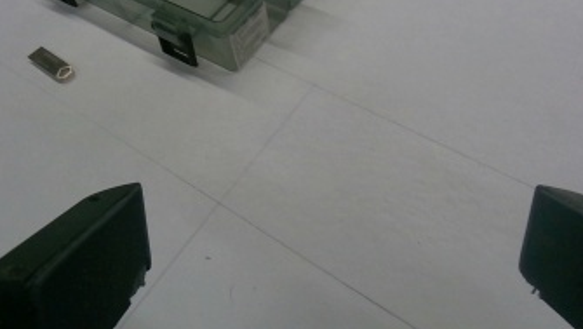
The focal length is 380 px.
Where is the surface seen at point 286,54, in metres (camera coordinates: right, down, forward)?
(-0.003, -0.070, 0.245)

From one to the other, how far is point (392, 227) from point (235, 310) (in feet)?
0.28

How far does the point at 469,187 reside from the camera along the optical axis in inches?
7.56

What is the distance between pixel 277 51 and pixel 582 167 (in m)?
0.18

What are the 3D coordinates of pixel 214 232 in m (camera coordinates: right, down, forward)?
(-0.039, 0.035, 0.191)

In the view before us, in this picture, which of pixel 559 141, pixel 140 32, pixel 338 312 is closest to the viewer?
pixel 338 312

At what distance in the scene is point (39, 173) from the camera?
217mm

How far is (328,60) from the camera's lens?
24.0 centimetres

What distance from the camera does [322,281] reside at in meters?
0.17

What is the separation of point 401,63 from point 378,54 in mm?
15

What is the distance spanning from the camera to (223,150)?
0.21 m

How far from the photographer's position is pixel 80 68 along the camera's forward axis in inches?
10.01

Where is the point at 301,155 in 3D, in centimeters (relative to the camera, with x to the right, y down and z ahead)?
(0.6, -0.5, 20.8)

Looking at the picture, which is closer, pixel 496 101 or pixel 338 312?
pixel 338 312

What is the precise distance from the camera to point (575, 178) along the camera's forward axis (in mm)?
190

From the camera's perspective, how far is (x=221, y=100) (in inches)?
9.10

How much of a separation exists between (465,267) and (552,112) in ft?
0.35

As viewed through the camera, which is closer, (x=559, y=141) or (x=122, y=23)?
(x=559, y=141)

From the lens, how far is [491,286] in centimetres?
16.9

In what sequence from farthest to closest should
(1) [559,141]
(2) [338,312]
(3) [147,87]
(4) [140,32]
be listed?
(4) [140,32], (3) [147,87], (1) [559,141], (2) [338,312]

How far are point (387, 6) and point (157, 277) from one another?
0.730 feet

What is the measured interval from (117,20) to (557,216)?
289mm

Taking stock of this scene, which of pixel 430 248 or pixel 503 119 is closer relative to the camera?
pixel 430 248
